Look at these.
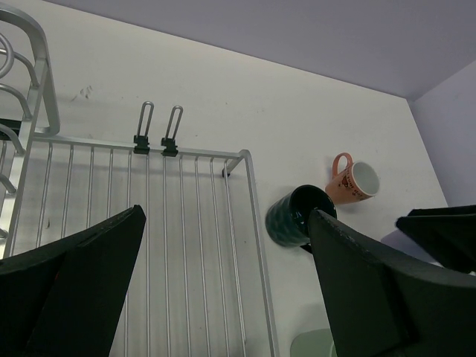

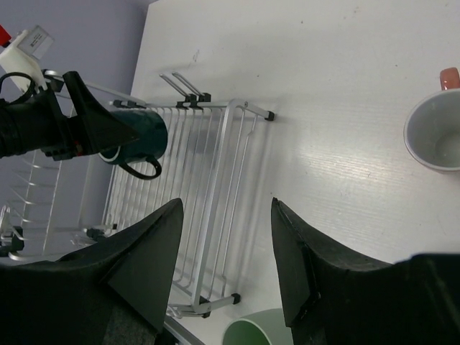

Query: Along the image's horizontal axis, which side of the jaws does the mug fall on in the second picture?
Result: left
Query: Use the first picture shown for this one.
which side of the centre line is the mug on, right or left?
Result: right
